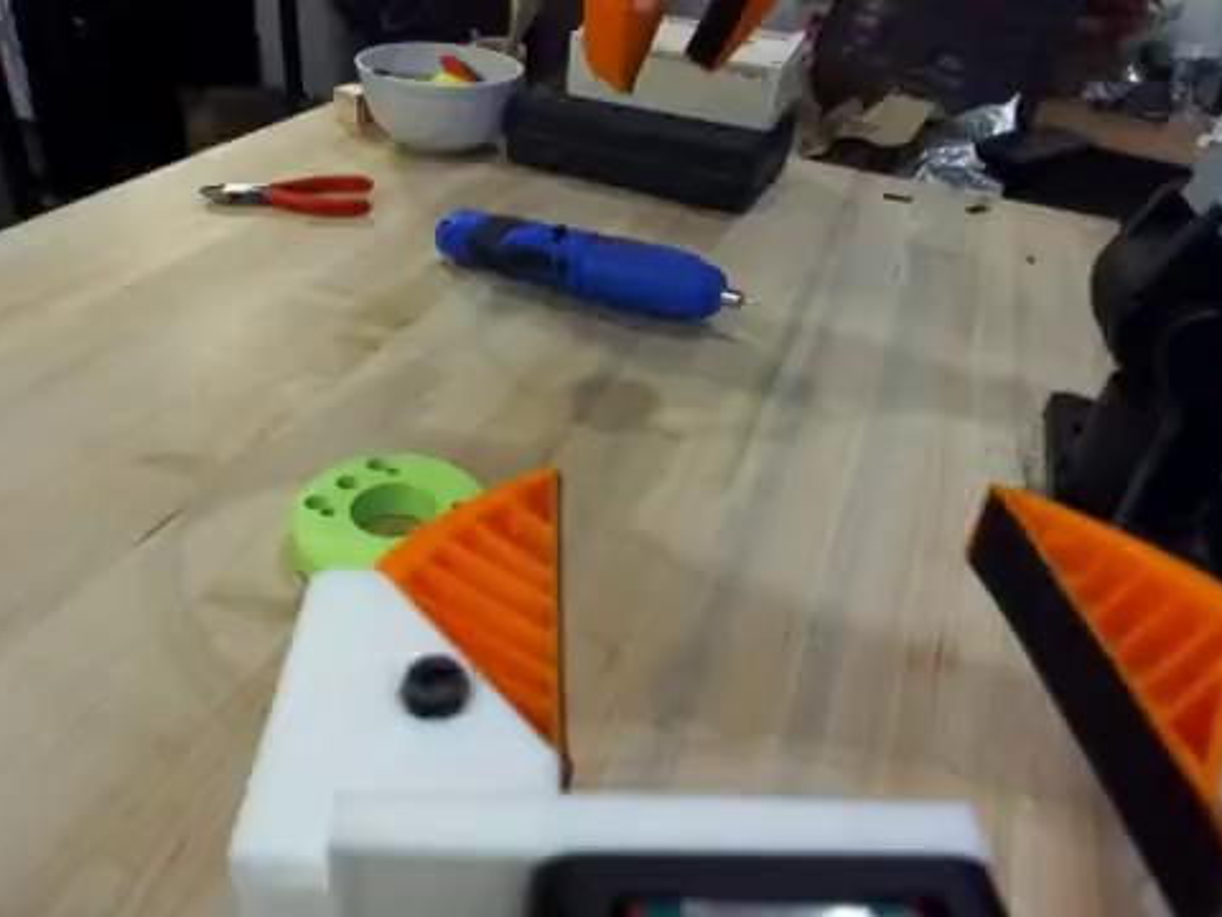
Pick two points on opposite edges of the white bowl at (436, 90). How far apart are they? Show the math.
True size ≈ 12.8 cm
Opposite edges: (365, 96), (510, 96)
Size in the image = 510 - 365 = 145 px
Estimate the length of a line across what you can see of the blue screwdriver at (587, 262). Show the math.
True size ≈ 4.3 cm
Opposite edges: (580, 298), (593, 233)
Size in the image = √((593 - 580)² + (298 - 233)²) = 66 px
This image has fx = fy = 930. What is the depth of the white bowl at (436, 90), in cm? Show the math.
Distance from the camera = focal length · true size / size in the image = 930 · 12.8 / 145 = 82.1 cm
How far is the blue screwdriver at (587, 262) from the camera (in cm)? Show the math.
Distance from the camera = focal length · true size / size in the image = 930 · 4.3 / 66 = 60.6 cm
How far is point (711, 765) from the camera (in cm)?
33.8
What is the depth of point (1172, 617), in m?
0.163
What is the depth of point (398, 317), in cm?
59.8
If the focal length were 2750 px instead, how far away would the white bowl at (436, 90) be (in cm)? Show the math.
Distance from the camera = focal length · true size / size in the image = 2750 · 12.8 / 145 = 242.8 cm
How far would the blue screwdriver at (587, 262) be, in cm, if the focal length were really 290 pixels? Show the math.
Distance from the camera = focal length · true size / size in the image = 290 · 4.3 / 66 = 18.9 cm
